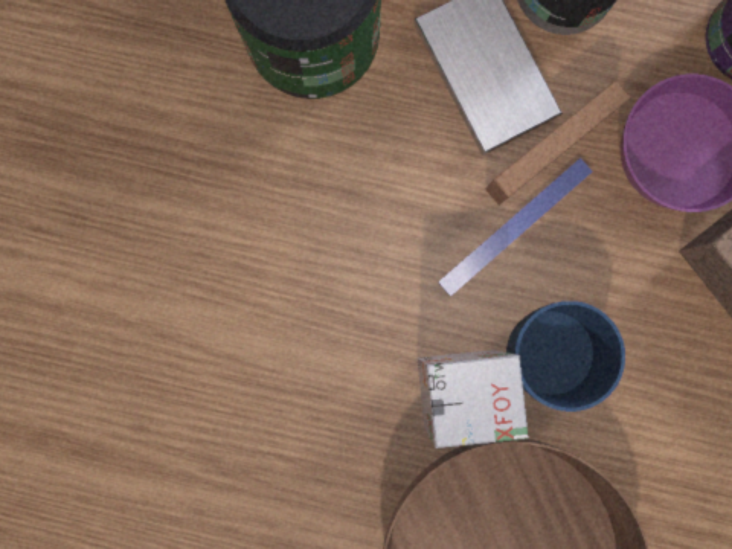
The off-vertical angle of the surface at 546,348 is 90°.
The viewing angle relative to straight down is 3°.
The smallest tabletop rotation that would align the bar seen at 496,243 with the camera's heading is 51°.
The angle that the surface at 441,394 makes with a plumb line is 90°.
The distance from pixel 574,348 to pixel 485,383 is 11.2 centimetres.
